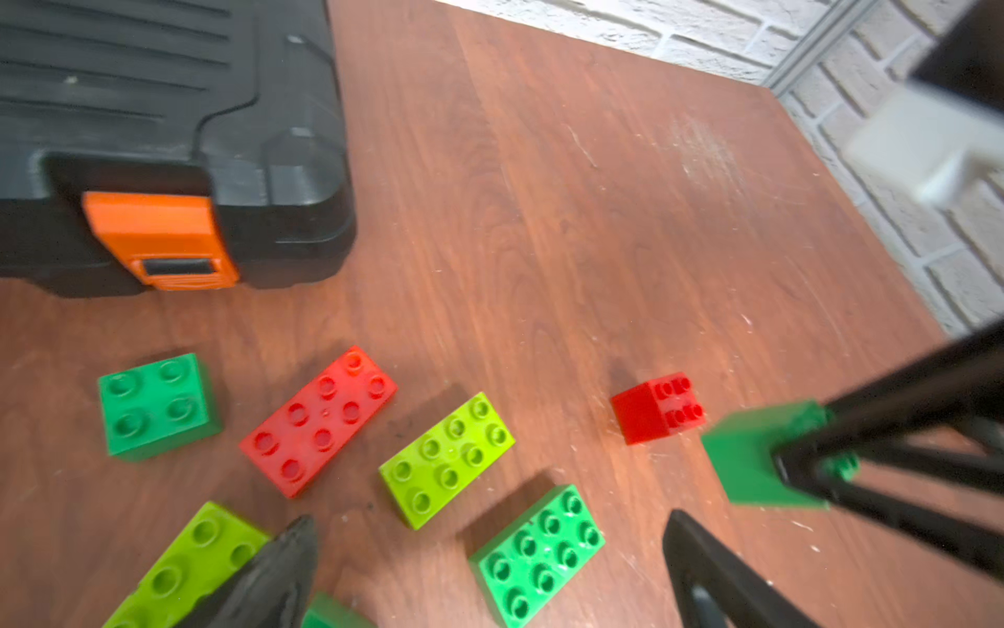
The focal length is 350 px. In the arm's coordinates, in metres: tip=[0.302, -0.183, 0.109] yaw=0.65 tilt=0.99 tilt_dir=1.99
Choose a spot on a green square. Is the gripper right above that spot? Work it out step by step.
Green square: pixel (158, 406)
Spot straight below the gripper: (431, 523)
Error right in the image ≈ -0.121 m
Error up in the image ≈ 0.041 m
Image right, in the arm's axes = (cos(yaw), sin(yaw)) = (cos(0.65), sin(0.65)) = (0.796, 0.605)
Image up, in the arm's axes = (-sin(yaw), cos(yaw)) = (-0.605, 0.796)
Move = error right × image right + error up × image up = -0.121 × (0.796, 0.605) + 0.041 × (-0.605, 0.796) = (-0.121, -0.041) m
Goal = tip + move = (0.302, -0.183) + (-0.121, -0.041) = (0.181, -0.224) m
Length of the move = √((-0.121)² + (-0.041)²) = 0.128 m
Lined up (within 0.02 m)? 0.128 ≥ 0.02, so no
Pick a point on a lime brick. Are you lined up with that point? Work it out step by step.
Lime brick: pixel (451, 454)
Spot straight below the gripper: (431, 523)
Error right in the image ≈ 0.004 m
Error up in the image ≈ 0.028 m
Image right, in the arm's axes = (cos(yaw), sin(yaw)) = (cos(0.65), sin(0.65)) = (0.796, 0.605)
Image up, in the arm's axes = (-sin(yaw), cos(yaw)) = (-0.605, 0.796)
Move = error right × image right + error up × image up = 0.004 × (0.796, 0.605) + 0.028 × (-0.605, 0.796) = (-0.014, 0.025) m
Goal = tip + move = (0.302, -0.183) + (-0.014, 0.025) = (0.288, -0.158) m
Length of the move = √((-0.014)² + 0.025²) = 0.029 m
Lined up (within 0.02 m)? 0.029 ≥ 0.02, so no
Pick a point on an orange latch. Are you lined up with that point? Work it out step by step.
Orange latch: pixel (158, 232)
Spot straight below the gripper: (431, 523)
Error right in the image ≈ -0.124 m
Error up in the image ≈ 0.093 m
Image right, in the arm's axes = (cos(yaw), sin(yaw)) = (cos(0.65), sin(0.65)) = (0.796, 0.605)
Image up, in the arm's axes = (-sin(yaw), cos(yaw)) = (-0.605, 0.796)
Move = error right × image right + error up × image up = -0.124 × (0.796, 0.605) + 0.093 × (-0.605, 0.796) = (-0.155, -0.001) m
Goal = tip + move = (0.302, -0.183) + (-0.155, -0.001) = (0.147, -0.184) m
Length of the move = √((-0.155)² + (-0.001)²) = 0.155 m
Lined up (within 0.02 m)? 0.155 ≥ 0.02, so no
